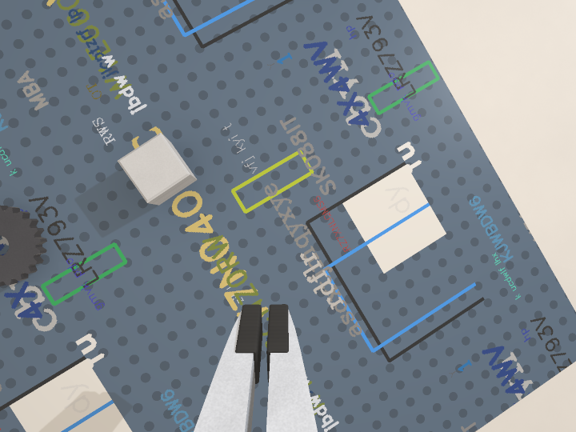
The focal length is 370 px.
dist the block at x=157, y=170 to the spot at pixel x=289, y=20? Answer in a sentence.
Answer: As the crow flies, the block at x=157, y=170 to the spot at pixel x=289, y=20 is 13.4 cm.
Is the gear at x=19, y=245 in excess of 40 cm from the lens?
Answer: no
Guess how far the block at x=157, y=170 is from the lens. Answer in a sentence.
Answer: The block at x=157, y=170 lies at roughly 20.6 cm from the camera.
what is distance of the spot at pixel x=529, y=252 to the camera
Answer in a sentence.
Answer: From the lens, the spot at pixel x=529, y=252 is about 25.8 cm away.
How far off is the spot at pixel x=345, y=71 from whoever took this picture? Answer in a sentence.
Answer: The distance from the camera to the spot at pixel x=345, y=71 comes out to 24.7 cm.
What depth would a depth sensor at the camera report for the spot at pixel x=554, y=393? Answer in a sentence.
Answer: Seen from the camera, the spot at pixel x=554, y=393 lies at a depth of 25.9 cm.
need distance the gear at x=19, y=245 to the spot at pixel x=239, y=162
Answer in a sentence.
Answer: The distance of the gear at x=19, y=245 from the spot at pixel x=239, y=162 is about 14.0 cm.
